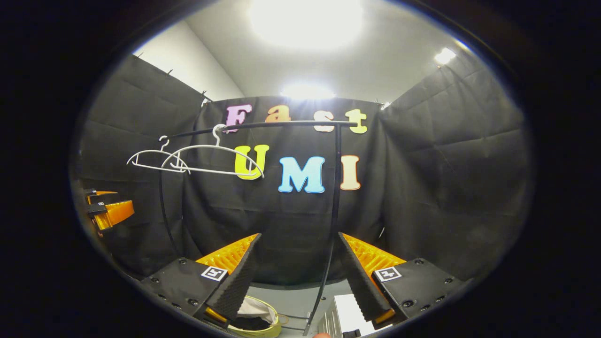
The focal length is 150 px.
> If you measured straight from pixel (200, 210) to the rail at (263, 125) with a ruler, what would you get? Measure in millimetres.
1000 mm
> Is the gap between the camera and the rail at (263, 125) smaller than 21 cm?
Nope
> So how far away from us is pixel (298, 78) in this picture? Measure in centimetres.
234.8 cm
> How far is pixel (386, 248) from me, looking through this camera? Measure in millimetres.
868 mm
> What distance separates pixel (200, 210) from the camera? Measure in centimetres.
97.0 cm
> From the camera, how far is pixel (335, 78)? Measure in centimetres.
227.8 cm
